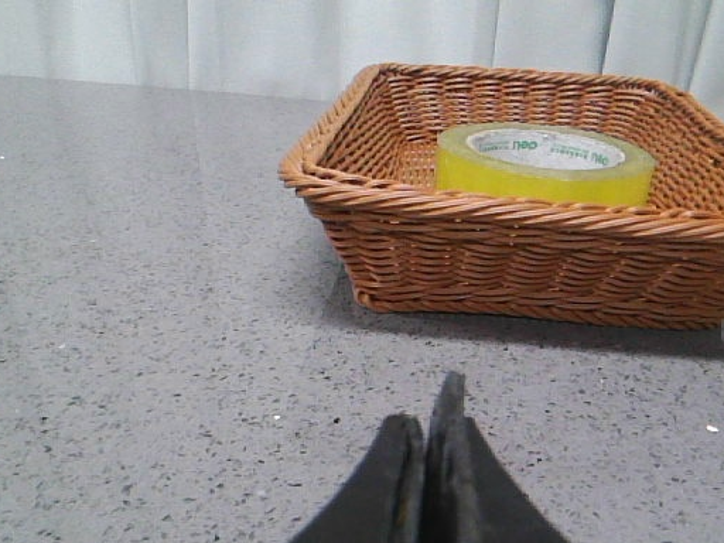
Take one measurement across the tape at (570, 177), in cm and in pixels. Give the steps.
Real size ≈ 10.4 cm
Edge pixels: (437, 152), (652, 172)
Apparent size = √((652 - 437)² + (172 - 152)²) = 216 px
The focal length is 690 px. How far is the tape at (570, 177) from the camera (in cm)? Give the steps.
Depth = focal length · real size / apparent size = 690 · 10.4 / 216 = 33.2 cm
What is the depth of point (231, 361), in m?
0.275
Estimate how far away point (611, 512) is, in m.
0.215
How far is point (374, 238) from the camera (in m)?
0.281
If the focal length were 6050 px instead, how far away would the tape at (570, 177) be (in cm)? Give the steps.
Depth = focal length · real size / apparent size = 6050 · 10.4 / 216 = 291.3 cm
